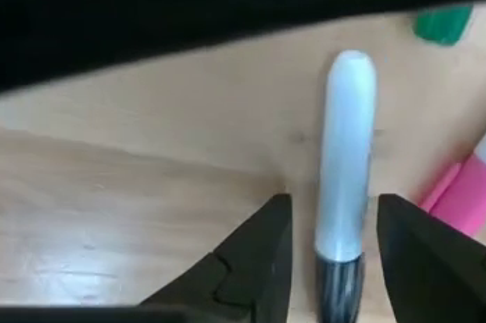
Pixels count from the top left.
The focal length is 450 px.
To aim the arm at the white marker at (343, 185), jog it zero centimetres to the right and one centimetre up.
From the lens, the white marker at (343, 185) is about ten centimetres away.
